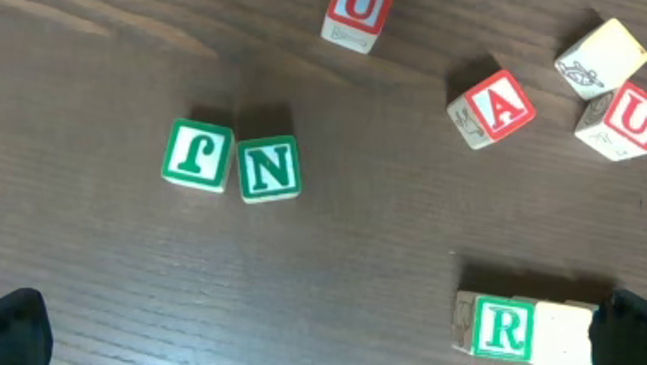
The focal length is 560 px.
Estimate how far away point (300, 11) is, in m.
0.324
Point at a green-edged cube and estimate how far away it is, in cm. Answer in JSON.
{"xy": [267, 156], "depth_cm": 27.5}
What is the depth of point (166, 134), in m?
0.303
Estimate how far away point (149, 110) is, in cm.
30.5
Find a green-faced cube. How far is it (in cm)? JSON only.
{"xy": [199, 144], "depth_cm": 27.3}
